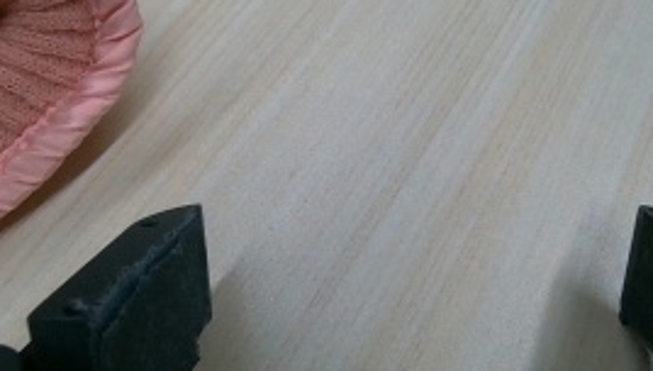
I'm checking: pixel (247, 211) further than 8 cm from the camera? (yes/no) Yes.
So is pixel (381, 269) further from the camera than 20 cm, would you say? (yes/no) No.
What is the distance between the camera and pixel (388, 45)? 13.7 cm from the camera.
please estimate depth for pixel (510, 242) It's about 10.8 cm away.
